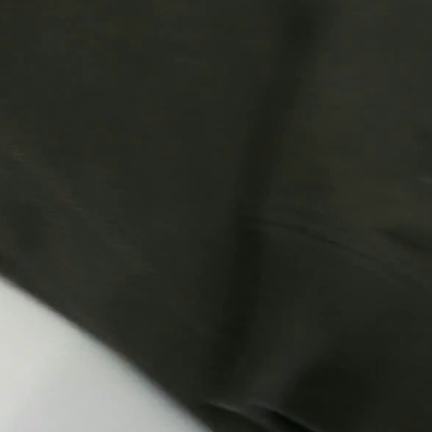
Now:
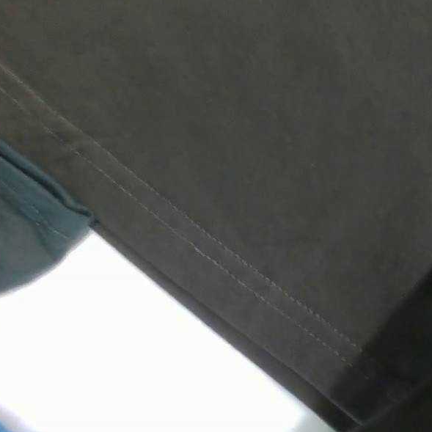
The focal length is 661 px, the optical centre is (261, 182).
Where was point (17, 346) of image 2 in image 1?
out of view
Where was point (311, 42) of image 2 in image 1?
out of view
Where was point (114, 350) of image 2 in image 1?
out of view
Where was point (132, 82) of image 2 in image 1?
out of view
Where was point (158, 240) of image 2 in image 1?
out of view
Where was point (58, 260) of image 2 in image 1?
out of view
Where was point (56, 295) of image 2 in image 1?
out of view
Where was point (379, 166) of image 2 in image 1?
out of view
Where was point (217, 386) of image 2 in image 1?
out of view
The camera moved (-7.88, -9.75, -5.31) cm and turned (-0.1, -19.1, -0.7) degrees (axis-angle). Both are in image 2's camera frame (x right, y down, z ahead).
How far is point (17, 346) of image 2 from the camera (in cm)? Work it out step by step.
Same point in image 1: out of view, so can't triangulate
Depth ≈ 24.8 cm
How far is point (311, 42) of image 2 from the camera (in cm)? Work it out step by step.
Same point in image 1: out of view, so can't triangulate
Depth ≈ 22.1 cm
